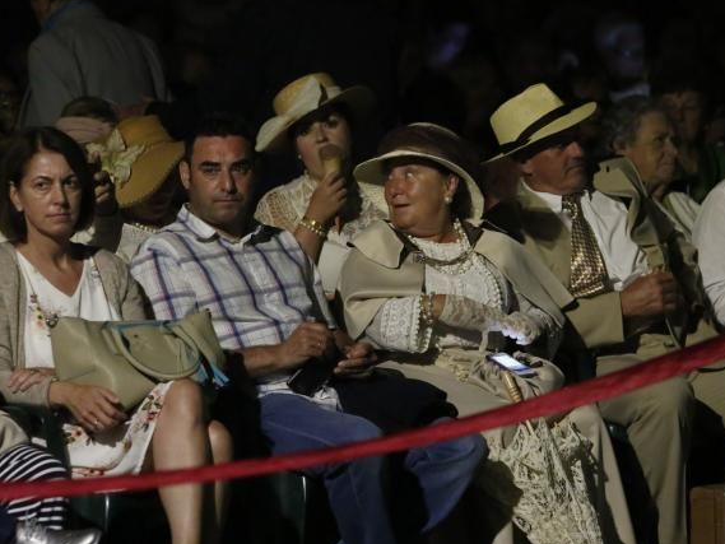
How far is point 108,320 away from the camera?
1249 cm

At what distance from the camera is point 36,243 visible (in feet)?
41.4

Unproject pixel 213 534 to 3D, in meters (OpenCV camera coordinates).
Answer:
(-0.41, 0.73, 11.79)

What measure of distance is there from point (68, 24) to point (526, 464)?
3.86 metres

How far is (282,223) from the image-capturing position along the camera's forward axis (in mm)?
14501

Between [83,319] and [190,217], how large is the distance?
1067 millimetres

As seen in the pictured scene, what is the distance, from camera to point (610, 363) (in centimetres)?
1441

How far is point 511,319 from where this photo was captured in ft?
44.3

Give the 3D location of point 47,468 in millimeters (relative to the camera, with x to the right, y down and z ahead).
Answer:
(-857, 534, 11595)

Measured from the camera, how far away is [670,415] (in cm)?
1365

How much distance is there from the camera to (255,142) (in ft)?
48.6

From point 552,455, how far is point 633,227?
2.22 metres

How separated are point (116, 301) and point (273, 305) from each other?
68 cm

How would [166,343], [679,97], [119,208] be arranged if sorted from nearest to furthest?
[166,343]
[119,208]
[679,97]

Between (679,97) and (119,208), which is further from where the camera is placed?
(679,97)

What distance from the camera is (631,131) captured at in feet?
52.3

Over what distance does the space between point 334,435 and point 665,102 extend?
18.6 feet

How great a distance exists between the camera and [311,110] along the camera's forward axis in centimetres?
1467

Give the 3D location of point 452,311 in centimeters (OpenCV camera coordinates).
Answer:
(28, 12, 1332)

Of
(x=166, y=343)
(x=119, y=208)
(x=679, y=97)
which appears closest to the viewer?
(x=166, y=343)

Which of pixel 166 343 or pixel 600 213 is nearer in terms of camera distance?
pixel 166 343

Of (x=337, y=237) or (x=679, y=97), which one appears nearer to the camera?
(x=337, y=237)

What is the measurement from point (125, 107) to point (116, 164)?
5.56ft
